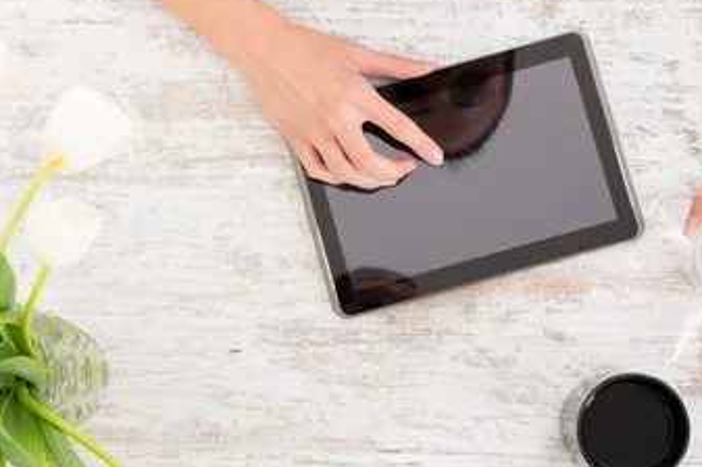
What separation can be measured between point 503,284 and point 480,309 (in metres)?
0.03

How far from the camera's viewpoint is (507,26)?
0.88m

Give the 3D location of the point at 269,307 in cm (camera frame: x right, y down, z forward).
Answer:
(-7, 6, 84)

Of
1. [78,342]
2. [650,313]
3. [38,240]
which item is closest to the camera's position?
[38,240]

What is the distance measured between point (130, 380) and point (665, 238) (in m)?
0.48

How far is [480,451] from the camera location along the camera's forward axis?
84 cm

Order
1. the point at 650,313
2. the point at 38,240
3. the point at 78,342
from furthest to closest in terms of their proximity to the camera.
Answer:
the point at 650,313 → the point at 78,342 → the point at 38,240

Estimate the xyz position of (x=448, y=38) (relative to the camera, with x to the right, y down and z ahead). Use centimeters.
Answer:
(9, -17, 88)

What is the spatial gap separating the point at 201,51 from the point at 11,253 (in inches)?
9.5

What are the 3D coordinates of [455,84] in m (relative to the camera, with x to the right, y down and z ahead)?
(0.09, -0.13, 0.85)

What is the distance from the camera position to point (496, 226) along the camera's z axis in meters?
0.84

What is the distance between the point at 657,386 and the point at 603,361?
2.4 inches

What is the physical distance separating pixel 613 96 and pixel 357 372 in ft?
1.08

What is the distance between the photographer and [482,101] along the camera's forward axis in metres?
0.85

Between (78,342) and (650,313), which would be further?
(650,313)

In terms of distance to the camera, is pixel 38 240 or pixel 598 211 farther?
pixel 598 211

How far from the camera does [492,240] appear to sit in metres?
0.84

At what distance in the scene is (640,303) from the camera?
86 cm

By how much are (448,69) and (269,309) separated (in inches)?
10.2

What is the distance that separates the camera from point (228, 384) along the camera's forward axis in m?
0.84

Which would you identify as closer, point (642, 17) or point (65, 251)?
point (65, 251)

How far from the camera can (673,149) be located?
0.88 m

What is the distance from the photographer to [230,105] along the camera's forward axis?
34.0 inches
